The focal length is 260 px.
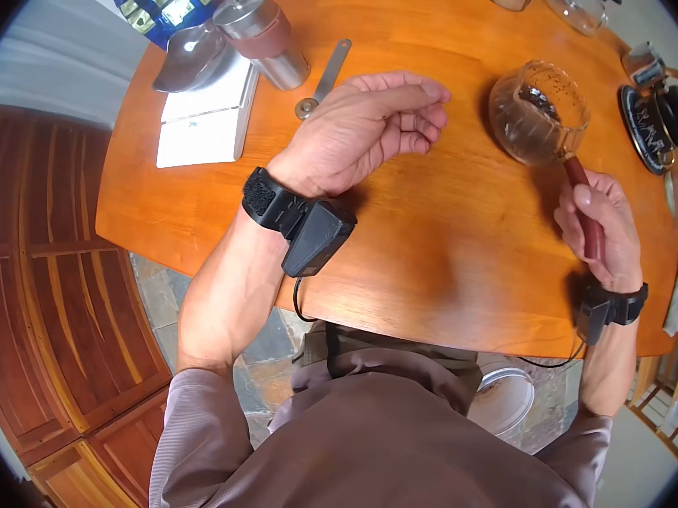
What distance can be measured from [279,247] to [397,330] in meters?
0.136

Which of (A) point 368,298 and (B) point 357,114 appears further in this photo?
(A) point 368,298

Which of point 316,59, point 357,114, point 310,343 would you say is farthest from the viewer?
point 310,343

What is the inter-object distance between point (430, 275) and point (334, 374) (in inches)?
10.16

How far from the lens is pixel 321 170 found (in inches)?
7.12

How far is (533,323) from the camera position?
210mm

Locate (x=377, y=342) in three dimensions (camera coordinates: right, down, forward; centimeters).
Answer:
(6.1, 14.3, 40.1)

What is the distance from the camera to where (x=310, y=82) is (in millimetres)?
236

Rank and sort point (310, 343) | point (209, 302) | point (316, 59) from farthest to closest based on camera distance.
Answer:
1. point (310, 343)
2. point (316, 59)
3. point (209, 302)

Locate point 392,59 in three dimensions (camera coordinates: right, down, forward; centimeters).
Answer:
(5.6, -20.8, 21.7)

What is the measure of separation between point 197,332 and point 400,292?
0.643ft

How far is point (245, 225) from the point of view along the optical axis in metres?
0.198

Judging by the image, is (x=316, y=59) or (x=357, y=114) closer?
(x=357, y=114)

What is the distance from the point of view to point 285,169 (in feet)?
0.592

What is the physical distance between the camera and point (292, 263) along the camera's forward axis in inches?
7.91

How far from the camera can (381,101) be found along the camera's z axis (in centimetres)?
15.2

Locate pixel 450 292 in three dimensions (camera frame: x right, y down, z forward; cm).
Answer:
(10.4, 3.7, 22.8)

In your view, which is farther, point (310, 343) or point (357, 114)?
point (310, 343)

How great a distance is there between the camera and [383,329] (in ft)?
0.802

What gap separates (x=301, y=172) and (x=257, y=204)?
0.041 m

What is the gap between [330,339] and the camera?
45.5 cm

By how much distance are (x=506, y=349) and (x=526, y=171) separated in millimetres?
184

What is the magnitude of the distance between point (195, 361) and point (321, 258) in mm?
170
